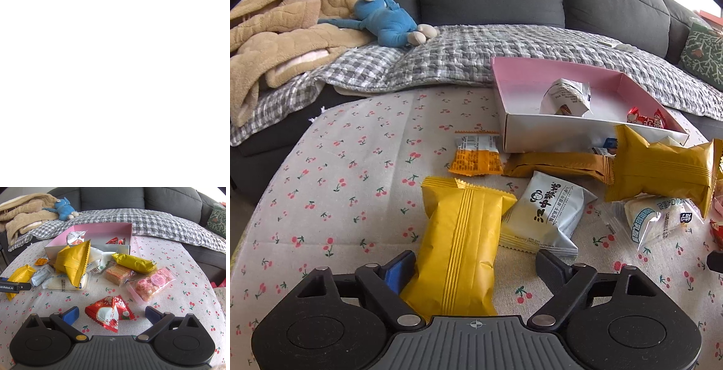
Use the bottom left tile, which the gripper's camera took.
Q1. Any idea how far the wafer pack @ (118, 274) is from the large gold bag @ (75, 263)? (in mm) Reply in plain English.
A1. Going straight from the wafer pack @ (118, 274) to the large gold bag @ (75, 263) covers 78 mm.

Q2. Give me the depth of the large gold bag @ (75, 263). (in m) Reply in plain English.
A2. The distance between the lens and the large gold bag @ (75, 263) is 0.152 m.

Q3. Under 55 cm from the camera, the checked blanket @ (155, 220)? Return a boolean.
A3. True

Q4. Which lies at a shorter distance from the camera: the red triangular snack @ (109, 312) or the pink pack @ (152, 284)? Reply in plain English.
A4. Between the red triangular snack @ (109, 312) and the pink pack @ (152, 284), the one closer to the camera is the red triangular snack.

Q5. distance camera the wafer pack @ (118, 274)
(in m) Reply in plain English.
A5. The distance from the camera to the wafer pack @ (118, 274) is 0.187 m.

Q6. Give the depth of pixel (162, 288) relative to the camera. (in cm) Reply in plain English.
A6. From the viewpoint of this photo, pixel (162, 288) is 16.1 cm away.

